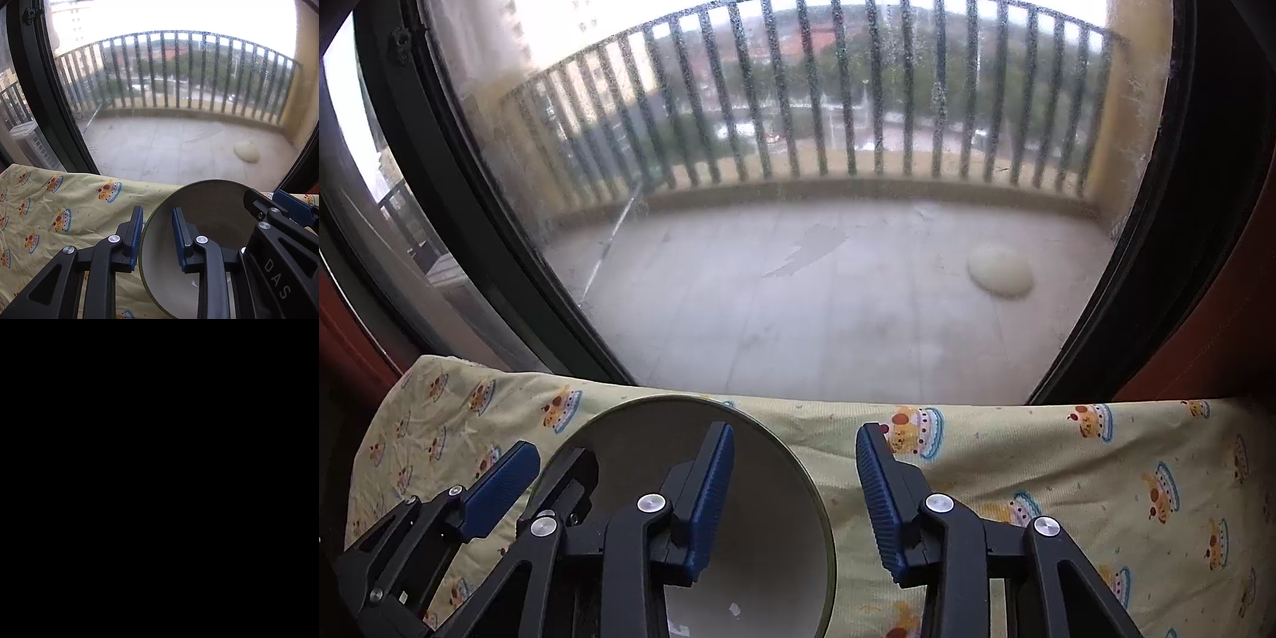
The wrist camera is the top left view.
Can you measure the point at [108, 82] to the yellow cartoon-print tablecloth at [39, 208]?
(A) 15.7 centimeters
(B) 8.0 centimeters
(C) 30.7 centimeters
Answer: C
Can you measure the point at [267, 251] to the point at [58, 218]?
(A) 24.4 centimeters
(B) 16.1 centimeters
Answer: A
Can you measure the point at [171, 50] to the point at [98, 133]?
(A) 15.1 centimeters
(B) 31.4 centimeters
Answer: B
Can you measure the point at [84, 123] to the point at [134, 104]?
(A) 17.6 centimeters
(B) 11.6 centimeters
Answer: A
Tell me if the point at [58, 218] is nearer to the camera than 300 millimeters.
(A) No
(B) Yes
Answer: B
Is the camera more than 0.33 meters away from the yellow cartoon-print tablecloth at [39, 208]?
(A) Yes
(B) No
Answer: B
